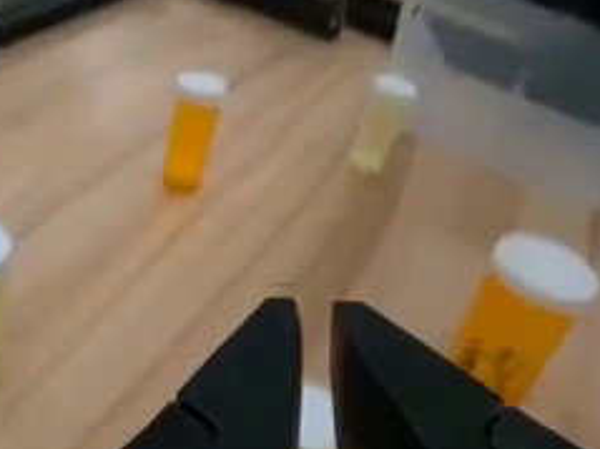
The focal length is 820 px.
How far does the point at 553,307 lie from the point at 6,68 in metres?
0.355

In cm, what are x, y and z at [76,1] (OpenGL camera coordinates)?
(-16.6, 16.6, -58.8)

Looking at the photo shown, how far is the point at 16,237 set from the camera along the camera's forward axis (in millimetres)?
372

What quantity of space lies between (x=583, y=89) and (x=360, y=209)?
26.7 centimetres

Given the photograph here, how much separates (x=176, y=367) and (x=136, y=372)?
0.018 metres

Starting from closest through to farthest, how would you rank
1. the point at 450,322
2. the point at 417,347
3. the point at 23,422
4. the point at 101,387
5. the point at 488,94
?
the point at 417,347, the point at 23,422, the point at 101,387, the point at 450,322, the point at 488,94

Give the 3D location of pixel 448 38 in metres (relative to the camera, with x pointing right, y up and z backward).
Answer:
(0.113, 0.144, -0.632)

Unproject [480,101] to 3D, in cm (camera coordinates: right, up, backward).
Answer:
(12.0, 8.3, -55.2)

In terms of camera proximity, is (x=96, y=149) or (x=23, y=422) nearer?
(x=23, y=422)

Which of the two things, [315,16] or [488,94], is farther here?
[315,16]

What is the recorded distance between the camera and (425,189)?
524 mm

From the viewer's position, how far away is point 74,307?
346 millimetres

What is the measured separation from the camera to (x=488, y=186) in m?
0.549

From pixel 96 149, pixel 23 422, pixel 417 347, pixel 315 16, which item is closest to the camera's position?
pixel 417 347

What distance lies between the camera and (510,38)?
2.083 ft

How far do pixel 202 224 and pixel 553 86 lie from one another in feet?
1.169

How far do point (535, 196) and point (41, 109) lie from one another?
32.7 centimetres

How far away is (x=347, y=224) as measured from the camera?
464 millimetres

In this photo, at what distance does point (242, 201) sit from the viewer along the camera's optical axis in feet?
1.476

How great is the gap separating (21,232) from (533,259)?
23.2cm

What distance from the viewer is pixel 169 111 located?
0.512m

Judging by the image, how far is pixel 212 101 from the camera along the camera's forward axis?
41.4cm

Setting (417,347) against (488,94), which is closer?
(417,347)
